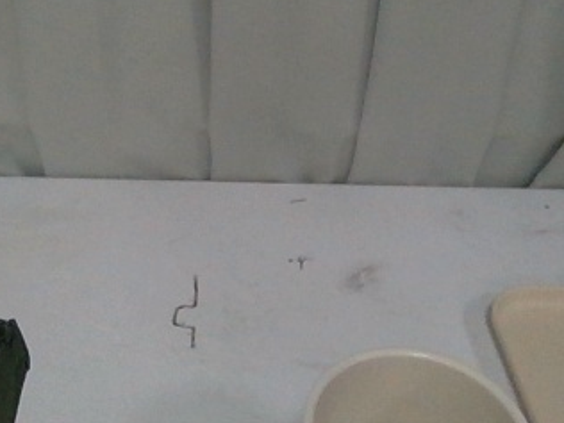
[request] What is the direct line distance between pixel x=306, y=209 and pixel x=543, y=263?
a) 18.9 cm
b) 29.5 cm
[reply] a
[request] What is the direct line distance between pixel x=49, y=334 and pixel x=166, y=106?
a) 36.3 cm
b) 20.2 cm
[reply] b
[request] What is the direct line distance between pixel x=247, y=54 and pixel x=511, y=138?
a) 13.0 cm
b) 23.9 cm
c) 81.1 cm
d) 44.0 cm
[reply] b
